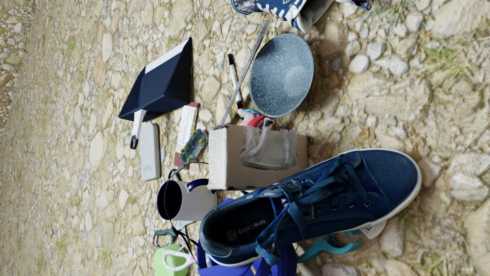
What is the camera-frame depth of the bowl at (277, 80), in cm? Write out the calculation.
Edges: (281, 34), (281, 116)
Real size across the view ≈ 13.7 cm
Size in the image = 116 − 34 = 82 px
Focal length ≈ 350 px
Depth = focal length × real size / size in the image = 350 × 13.7 / 82 = 58.5 cm
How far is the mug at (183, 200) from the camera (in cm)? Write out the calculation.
Edges: (157, 200), (217, 200)
Real size across the view ≈ 12.3 cm
Size in the image = 217 − 157 = 60 px
Depth = focal length × real size / size in the image = 350 × 12.3 / 60 = 71.8 cm
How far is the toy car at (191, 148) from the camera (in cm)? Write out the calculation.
Edges: (204, 131), (182, 163)
Real size across the view ≈ 8.7 cm
Size in the image = √((204 − 182)² + (163 − 131)²) = 39 px
Depth = focal length × real size / size in the image = 350 × 8.7 / 39 = 78.1 cm
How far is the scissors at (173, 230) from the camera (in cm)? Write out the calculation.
Edges: (175, 169), (167, 245)
Real size across the view ≈ 18.5 cm
Size in the image = √((175 − 167)² + (245 − 169)²) = 76 px
Depth = focal length × real size / size in the image = 350 × 18.5 / 76 = 85.2 cm
